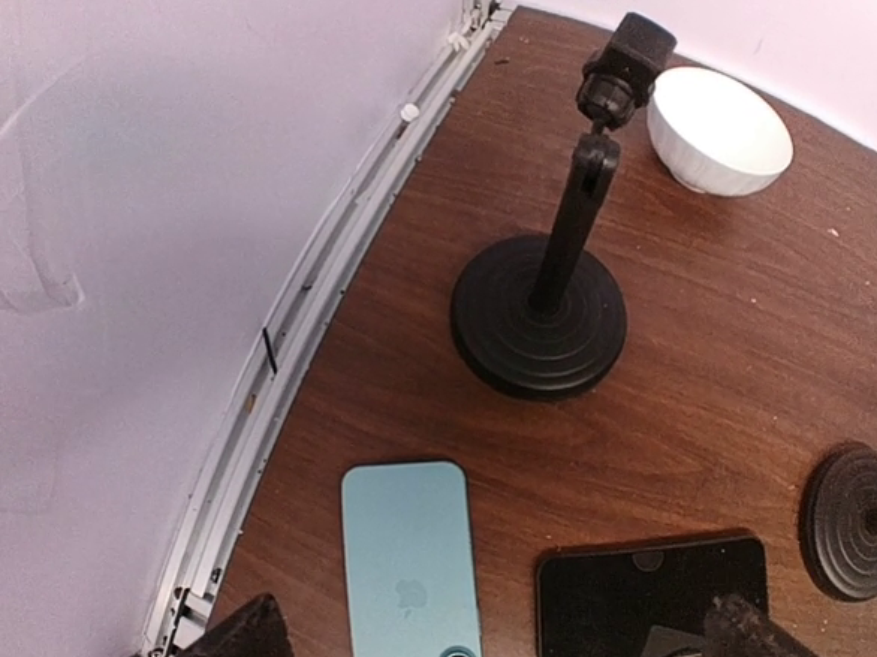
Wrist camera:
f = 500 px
how much further forward from fingertips to the phone located at x=410, y=573
(Unit: meters) Reply in plain English.
=> 0.127 metres more.
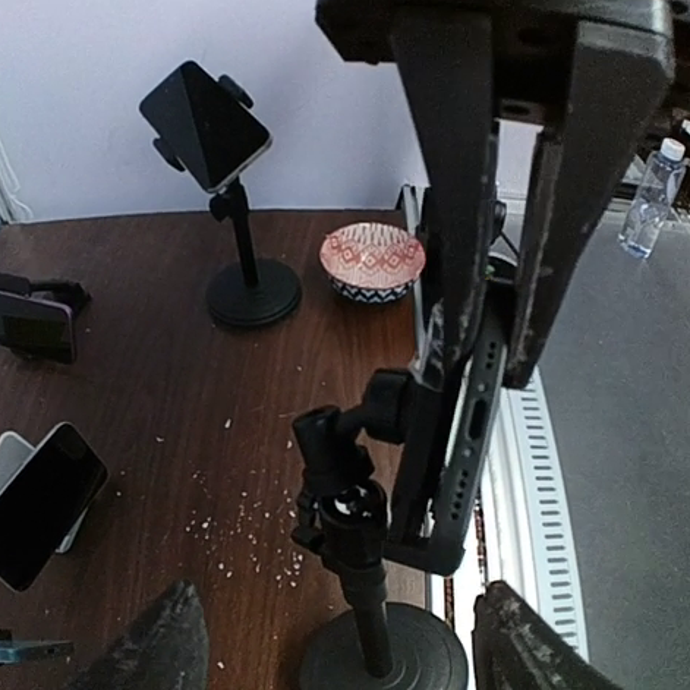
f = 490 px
how much further forward from fingertips to the phone stand located at x=13, y=451
(Unit: meters) Reply in plain English.
=> 0.213 metres more.
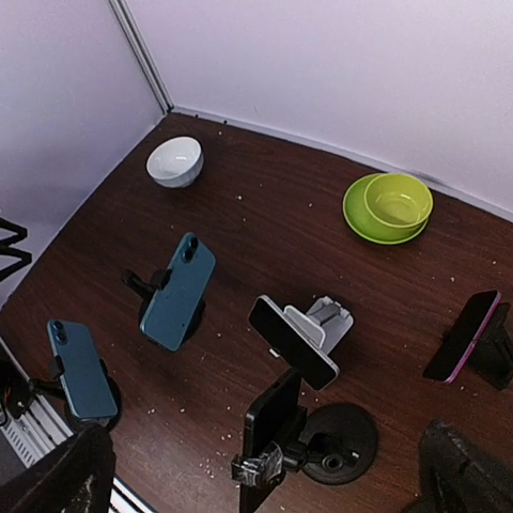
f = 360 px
how much further forward from fingertips to the slim teal-edged phone located at x=175, y=305
(Unit: meters) Reply in plain English.
=> 0.317 metres more.
